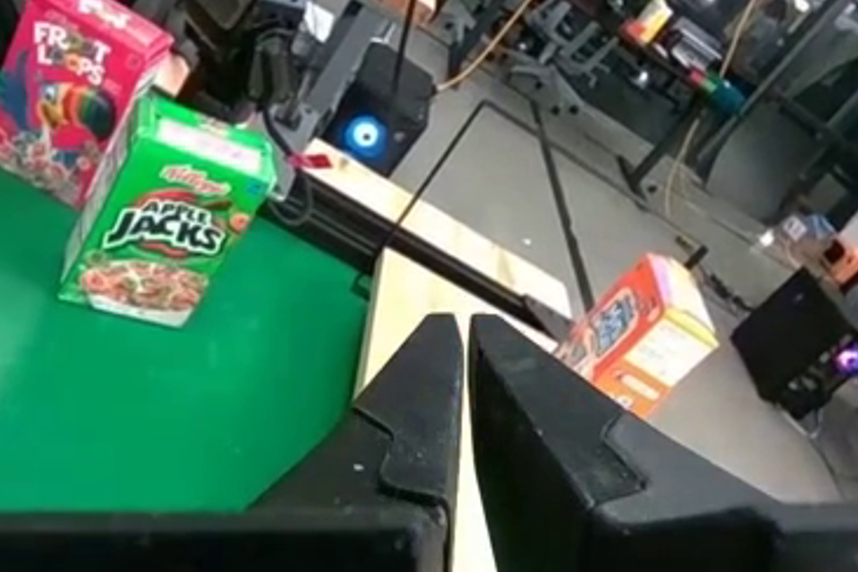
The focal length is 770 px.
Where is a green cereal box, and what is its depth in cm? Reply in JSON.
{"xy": [184, 181], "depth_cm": 38.9}
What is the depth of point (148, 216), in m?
0.398
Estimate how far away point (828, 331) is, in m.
3.036
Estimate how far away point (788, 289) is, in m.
3.298
